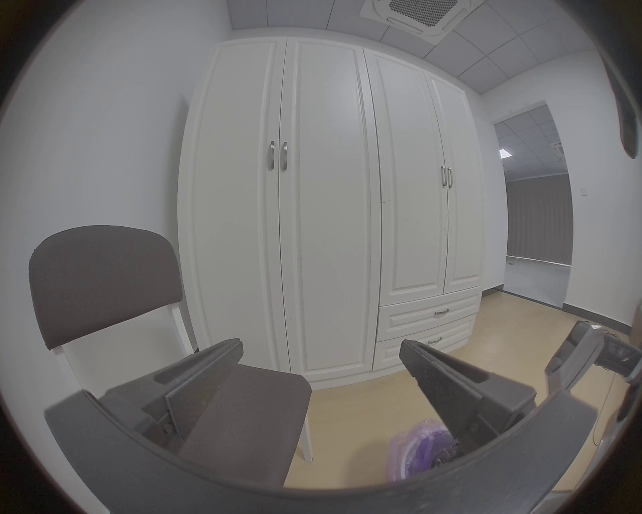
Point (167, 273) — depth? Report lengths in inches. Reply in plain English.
From the viewpoint of this photo, point (167, 273) is 13.9 inches away.

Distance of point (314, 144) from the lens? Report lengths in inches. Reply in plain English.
Relative to the camera, point (314, 144) sits at a depth of 22.6 inches.

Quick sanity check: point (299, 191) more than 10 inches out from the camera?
Yes

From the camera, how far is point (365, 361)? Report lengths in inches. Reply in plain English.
From the viewpoint of this photo, point (365, 361) is 29.6 inches away.

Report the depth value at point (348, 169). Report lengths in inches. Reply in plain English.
As far as I can tell, point (348, 169) is 24.1 inches from the camera.

